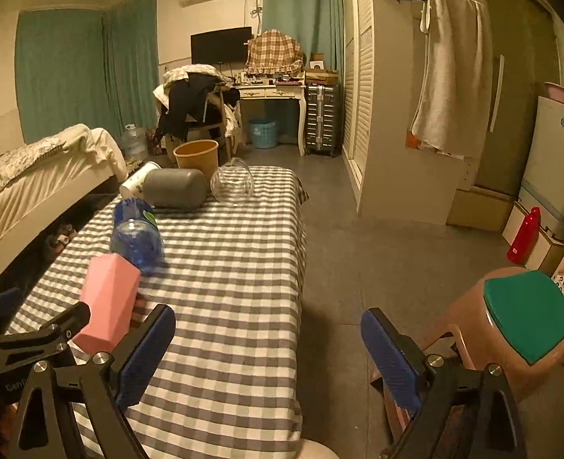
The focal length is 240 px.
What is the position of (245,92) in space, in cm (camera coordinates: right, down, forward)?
(-33.8, -134.4, 210.2)

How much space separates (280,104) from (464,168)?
1.938 meters

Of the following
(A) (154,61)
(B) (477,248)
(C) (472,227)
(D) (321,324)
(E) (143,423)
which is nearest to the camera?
(E) (143,423)

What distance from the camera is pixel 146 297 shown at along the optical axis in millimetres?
243

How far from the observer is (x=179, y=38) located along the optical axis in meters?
2.130

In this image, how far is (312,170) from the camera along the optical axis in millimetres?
2030

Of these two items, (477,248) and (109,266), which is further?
(477,248)

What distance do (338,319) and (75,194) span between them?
1.571 m

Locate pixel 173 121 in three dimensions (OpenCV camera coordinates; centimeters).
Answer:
(-78.1, -80.0, 154.7)

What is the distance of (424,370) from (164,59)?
3539 mm

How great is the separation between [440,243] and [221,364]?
4.600 ft

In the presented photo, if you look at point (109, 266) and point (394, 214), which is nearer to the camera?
point (109, 266)

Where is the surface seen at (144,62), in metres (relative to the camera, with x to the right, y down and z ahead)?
(-1.821, -2.314, 2.345)

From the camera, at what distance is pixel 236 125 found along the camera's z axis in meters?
1.938

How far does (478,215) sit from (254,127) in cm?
224.5

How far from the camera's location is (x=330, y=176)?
6.352 ft

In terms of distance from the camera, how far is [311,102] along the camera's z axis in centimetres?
209.1

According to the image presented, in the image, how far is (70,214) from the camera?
4.299 feet

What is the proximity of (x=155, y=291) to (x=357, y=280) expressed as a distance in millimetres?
902

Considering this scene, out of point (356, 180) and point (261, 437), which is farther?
point (356, 180)

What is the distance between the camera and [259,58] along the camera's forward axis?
2.106m

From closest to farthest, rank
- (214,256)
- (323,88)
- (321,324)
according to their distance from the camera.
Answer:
(214,256) → (321,324) → (323,88)

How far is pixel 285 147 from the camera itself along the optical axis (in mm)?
2645
